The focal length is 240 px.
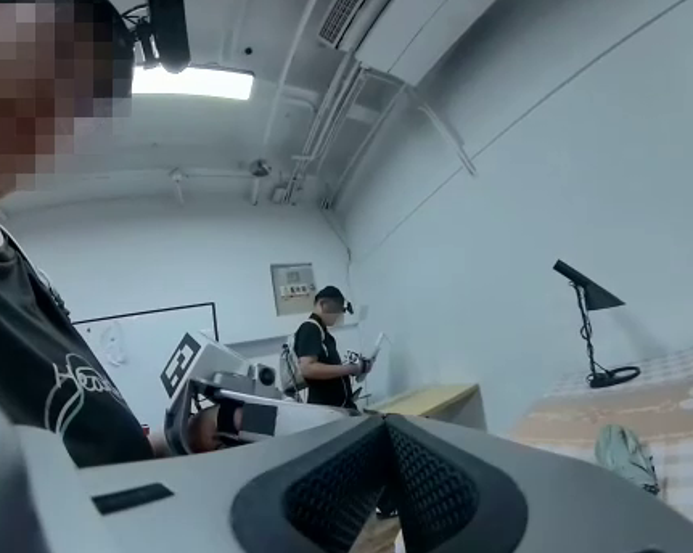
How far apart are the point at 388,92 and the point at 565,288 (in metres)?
2.02

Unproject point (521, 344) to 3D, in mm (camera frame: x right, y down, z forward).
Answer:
(960, 372, 1094)

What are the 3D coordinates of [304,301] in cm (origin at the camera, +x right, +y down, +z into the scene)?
(-43.3, 25.3, 250.1)

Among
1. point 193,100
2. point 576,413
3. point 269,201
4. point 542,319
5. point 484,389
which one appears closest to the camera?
point 576,413

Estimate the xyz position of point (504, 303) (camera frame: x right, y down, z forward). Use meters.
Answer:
(0.888, 0.143, 1.191)

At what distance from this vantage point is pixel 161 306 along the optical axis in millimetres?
1960

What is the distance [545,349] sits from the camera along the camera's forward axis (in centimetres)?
96.5

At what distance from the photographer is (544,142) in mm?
899

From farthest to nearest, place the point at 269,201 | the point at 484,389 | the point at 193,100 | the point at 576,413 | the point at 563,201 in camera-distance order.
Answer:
the point at 269,201 > the point at 193,100 > the point at 484,389 > the point at 563,201 > the point at 576,413

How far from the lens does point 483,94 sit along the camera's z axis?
45.71 inches

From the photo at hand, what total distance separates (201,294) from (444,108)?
2.50 metres

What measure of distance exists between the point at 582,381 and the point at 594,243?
615 millimetres

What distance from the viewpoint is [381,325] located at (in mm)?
2277

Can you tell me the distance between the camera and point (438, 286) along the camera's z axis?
5.356 ft

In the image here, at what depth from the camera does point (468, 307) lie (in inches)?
55.62

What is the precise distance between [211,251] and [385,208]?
5.586ft

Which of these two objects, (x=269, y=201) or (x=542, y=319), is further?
(x=269, y=201)

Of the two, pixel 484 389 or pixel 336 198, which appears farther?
pixel 336 198

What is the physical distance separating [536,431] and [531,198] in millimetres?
1089

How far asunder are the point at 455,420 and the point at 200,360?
6.126ft

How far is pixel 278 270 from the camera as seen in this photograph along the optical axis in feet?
8.20

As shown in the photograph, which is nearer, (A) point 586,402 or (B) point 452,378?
(A) point 586,402

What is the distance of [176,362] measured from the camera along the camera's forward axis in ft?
0.68
